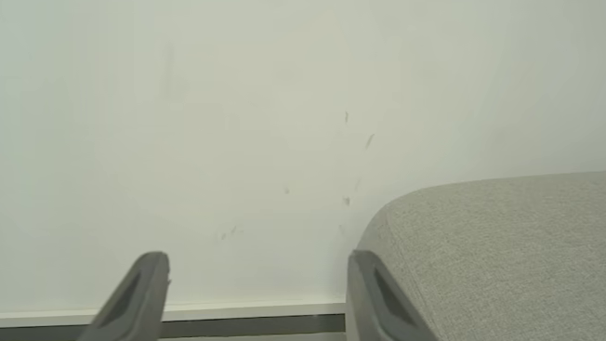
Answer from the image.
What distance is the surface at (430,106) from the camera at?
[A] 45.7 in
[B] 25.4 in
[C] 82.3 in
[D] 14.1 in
B
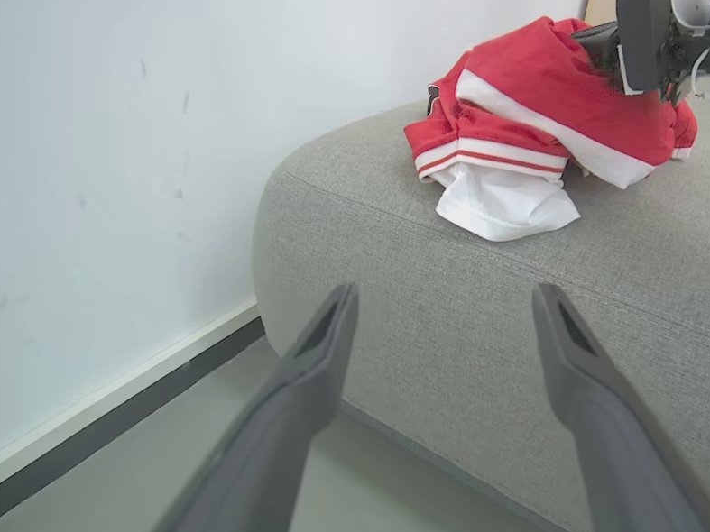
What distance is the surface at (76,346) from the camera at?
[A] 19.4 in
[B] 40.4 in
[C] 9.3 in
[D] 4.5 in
A
